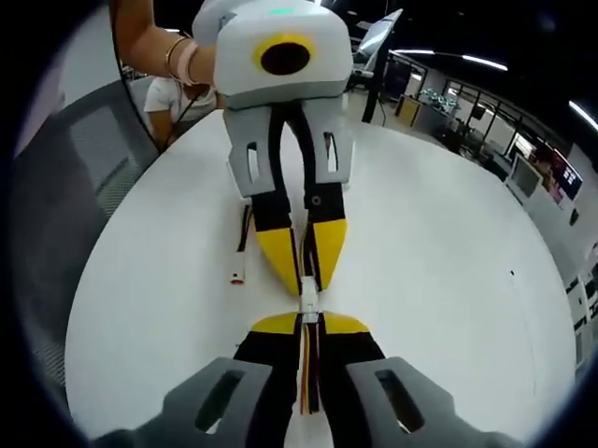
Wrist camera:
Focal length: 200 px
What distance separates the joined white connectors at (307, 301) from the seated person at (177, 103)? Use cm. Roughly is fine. Roughly 82cm.
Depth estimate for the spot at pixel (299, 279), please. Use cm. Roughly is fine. Roughly 12cm.
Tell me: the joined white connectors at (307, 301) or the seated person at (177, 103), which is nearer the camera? The joined white connectors.
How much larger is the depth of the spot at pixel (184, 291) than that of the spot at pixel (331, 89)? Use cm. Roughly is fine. Roughly 3cm.
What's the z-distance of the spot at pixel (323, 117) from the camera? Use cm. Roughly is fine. Roughly 11cm.
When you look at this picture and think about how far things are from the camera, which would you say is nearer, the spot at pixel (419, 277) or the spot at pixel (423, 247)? The spot at pixel (419, 277).
